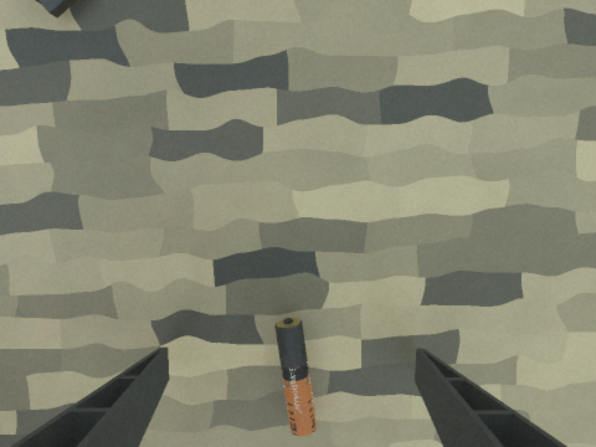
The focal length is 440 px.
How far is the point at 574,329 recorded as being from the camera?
173 millimetres

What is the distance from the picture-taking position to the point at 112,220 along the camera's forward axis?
0.541 feet

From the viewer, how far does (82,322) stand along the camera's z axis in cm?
17.0

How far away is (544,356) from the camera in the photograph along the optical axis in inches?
6.86

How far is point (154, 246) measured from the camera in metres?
0.166

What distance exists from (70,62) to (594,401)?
9.51 inches

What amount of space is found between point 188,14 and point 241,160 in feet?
0.180

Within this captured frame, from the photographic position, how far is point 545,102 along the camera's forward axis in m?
0.161

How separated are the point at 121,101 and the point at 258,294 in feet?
0.291

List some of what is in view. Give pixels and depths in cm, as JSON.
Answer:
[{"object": "battery", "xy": [296, 376], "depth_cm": 16.3}]

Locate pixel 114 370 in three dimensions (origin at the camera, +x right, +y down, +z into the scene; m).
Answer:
(-0.073, 0.059, 0.173)

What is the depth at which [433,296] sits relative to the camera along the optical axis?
17.0 cm

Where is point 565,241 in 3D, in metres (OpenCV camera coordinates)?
(0.103, 0.007, 0.168)

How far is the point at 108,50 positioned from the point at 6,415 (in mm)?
150

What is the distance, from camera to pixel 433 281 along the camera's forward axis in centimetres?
17.0
